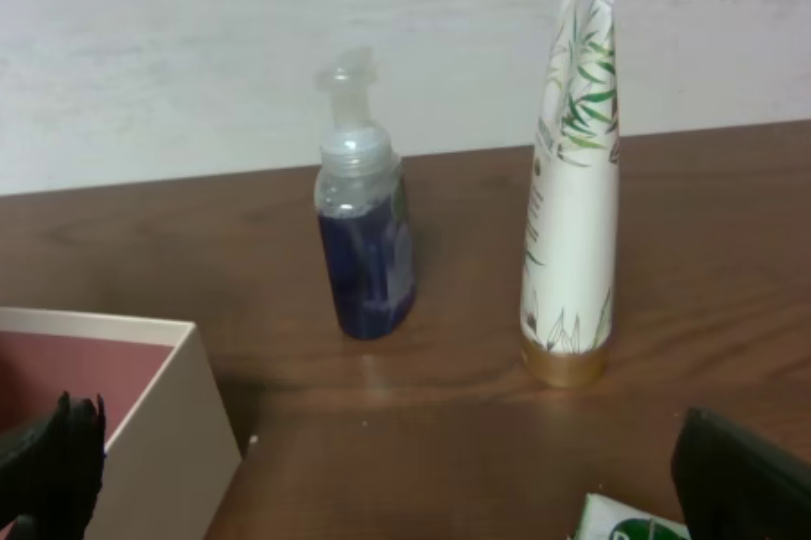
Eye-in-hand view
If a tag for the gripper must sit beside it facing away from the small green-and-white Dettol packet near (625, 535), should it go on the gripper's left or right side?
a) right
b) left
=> b
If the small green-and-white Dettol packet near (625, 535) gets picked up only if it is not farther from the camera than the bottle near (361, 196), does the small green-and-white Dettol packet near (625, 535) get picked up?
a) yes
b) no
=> a
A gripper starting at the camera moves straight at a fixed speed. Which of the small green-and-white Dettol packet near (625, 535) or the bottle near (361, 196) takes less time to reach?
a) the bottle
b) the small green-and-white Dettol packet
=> b
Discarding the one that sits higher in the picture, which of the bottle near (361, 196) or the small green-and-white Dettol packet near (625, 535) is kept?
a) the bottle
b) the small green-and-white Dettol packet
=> b
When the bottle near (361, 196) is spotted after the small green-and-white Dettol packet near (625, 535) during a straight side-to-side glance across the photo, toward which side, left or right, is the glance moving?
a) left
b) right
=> a
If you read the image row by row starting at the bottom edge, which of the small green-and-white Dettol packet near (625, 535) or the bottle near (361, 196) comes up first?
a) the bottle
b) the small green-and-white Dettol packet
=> b
